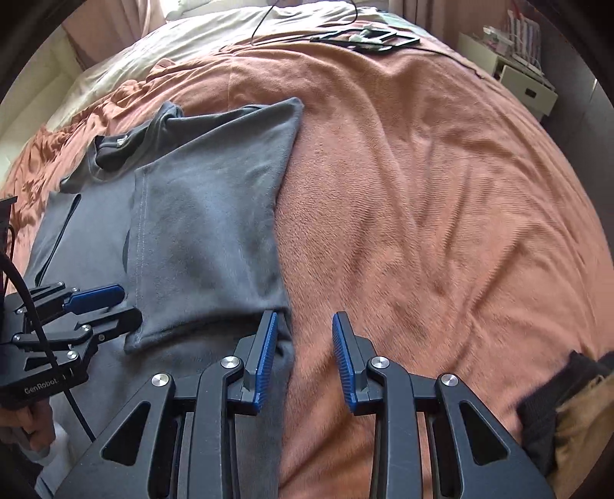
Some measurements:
Out of point x=335, y=190 and point x=182, y=109, closest to the camera is point x=335, y=190.
The distance from point x=136, y=340 to point x=205, y=181 is 143 millimeters.
Measured from the camera, point x=352, y=313 is 129 millimeters away.
